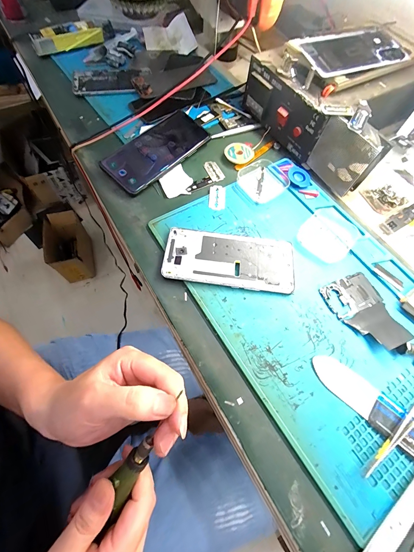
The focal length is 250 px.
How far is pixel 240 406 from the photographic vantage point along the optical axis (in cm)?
25.2

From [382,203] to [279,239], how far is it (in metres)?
0.174

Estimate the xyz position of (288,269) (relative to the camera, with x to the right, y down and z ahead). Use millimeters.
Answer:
(100, -9, 311)

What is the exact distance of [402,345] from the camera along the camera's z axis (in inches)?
10.59

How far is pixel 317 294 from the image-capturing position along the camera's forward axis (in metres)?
0.303

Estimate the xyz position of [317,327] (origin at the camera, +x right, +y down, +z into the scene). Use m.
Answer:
(0.125, 0.058, 0.288)

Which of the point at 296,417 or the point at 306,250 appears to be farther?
the point at 306,250

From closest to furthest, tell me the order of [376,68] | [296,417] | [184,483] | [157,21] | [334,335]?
[296,417]
[334,335]
[376,68]
[184,483]
[157,21]

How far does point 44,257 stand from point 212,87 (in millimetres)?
984

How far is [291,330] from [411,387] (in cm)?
13.0

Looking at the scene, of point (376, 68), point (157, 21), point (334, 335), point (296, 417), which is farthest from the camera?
point (157, 21)

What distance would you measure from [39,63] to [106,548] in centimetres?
73.5

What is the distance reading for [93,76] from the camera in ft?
1.427

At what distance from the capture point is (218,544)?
0.408 metres

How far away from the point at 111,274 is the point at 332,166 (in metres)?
0.989

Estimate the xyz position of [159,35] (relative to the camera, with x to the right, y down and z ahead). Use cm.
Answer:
(-9.3, -47.0, 47.7)

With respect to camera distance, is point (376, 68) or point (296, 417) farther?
point (376, 68)

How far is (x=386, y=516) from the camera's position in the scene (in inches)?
8.65

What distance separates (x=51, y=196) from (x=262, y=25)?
3.841 feet

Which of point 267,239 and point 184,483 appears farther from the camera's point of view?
point 184,483

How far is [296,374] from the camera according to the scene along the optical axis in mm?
266

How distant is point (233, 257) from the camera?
0.312 m

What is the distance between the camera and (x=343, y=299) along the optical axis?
0.302 meters
